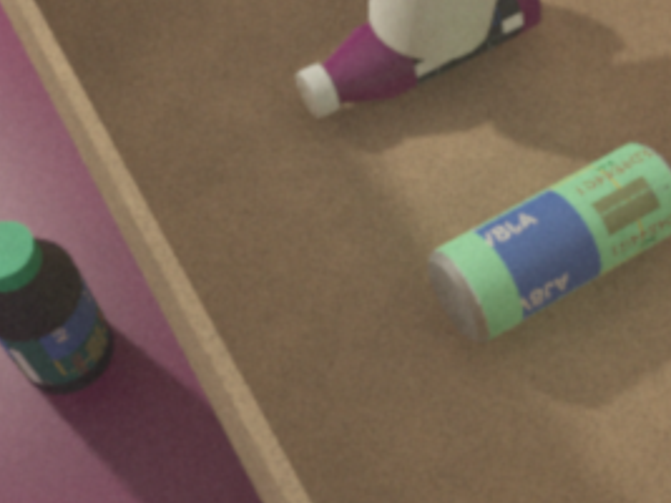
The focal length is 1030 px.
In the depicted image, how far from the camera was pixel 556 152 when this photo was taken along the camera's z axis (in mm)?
608

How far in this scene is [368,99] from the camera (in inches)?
24.14

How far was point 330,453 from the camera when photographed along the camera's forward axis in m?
0.528

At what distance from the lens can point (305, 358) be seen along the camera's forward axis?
55.4 centimetres

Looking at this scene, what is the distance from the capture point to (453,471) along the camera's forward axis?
1.706ft

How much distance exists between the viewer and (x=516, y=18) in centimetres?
61.9

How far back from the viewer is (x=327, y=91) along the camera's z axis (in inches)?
23.54
